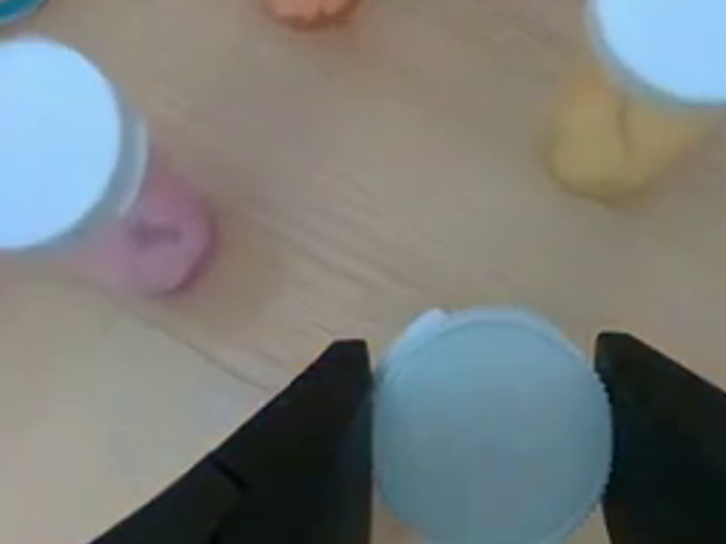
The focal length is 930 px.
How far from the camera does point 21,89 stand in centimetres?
10.9

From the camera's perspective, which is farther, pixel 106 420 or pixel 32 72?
pixel 106 420

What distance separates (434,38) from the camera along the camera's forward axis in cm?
17.3

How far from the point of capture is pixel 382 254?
0.549 feet

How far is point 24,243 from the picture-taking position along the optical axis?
0.11m

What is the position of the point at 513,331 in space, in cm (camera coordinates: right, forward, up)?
(1.6, 10.0, -0.6)

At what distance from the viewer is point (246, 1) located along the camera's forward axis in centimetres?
17.6

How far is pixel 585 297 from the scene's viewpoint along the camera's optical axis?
0.16 m

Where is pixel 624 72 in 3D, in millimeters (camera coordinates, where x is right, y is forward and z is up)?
(32, 109, 24)

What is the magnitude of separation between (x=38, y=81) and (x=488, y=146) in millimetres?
86

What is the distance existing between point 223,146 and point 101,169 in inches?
2.53

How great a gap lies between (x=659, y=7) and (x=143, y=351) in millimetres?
143

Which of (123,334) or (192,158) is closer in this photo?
(192,158)

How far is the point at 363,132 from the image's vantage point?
17.1cm

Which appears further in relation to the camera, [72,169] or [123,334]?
[123,334]

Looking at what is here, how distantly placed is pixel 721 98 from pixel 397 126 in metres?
0.07

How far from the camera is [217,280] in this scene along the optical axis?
0.17m

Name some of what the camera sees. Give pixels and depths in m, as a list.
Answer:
- white-capped bottle (493, 448): 0.098 m
